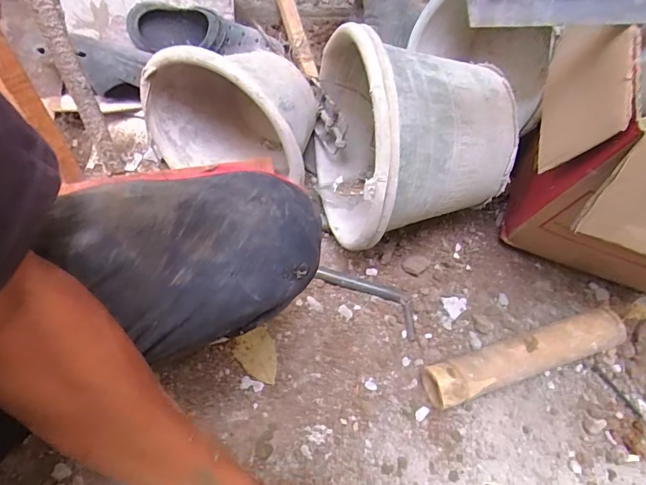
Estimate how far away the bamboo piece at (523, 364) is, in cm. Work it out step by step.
Edge pixels: (425, 391), (624, 323)
True size ≈ 30.1 cm
Size in the image = √((624 - 425)² + (391 - 323)²) = 210 px
Focal length ≈ 430 px
Distance = focal length · true size / size in the image = 430 · 30.1 / 210 = 61.6 cm
